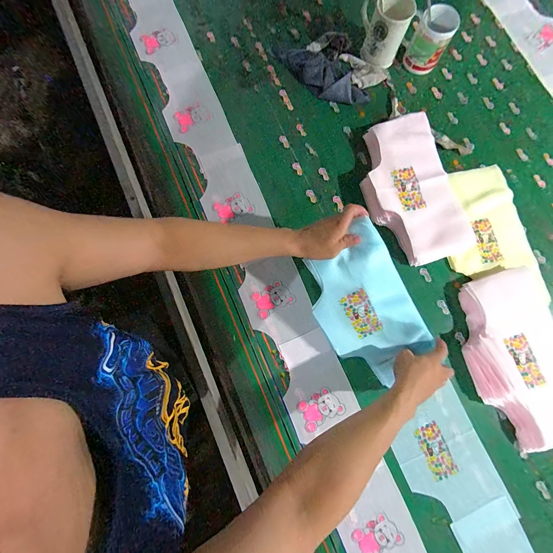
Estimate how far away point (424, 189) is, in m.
0.582
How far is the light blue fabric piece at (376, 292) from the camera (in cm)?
50.8
